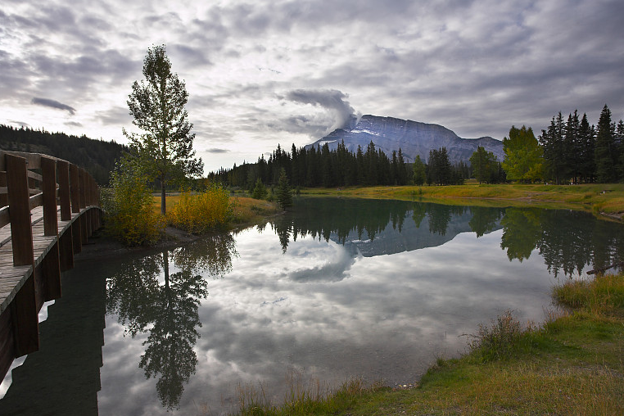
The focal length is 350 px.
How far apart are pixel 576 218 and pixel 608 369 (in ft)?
140

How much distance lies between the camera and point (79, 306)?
13.4 metres

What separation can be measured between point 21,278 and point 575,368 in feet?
32.9

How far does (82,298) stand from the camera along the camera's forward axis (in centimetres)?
1424

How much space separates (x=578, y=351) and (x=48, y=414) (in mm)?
11256

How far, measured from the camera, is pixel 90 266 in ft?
62.5

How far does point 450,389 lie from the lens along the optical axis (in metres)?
6.60

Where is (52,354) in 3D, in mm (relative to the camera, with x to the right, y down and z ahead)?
(-6998, 3938, 9570)

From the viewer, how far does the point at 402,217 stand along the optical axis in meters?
47.6

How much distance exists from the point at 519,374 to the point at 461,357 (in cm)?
208

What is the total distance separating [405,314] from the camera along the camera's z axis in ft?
40.0

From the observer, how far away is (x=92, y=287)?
15588mm

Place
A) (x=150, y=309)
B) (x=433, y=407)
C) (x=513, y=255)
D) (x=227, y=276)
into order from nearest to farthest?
(x=433, y=407) → (x=150, y=309) → (x=227, y=276) → (x=513, y=255)

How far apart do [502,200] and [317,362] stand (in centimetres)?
7574

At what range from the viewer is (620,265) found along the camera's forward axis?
17425 mm

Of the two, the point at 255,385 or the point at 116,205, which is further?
the point at 116,205

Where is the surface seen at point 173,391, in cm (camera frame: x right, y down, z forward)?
(-312, 412, 796)

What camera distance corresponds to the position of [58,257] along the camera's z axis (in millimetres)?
8193

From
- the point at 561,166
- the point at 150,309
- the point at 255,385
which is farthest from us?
the point at 561,166

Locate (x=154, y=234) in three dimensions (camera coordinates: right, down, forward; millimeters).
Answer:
(-10883, 1845, 24370)

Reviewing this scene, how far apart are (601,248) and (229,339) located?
82.0 feet

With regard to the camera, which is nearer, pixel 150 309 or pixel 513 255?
pixel 150 309

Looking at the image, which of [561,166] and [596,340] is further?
[561,166]
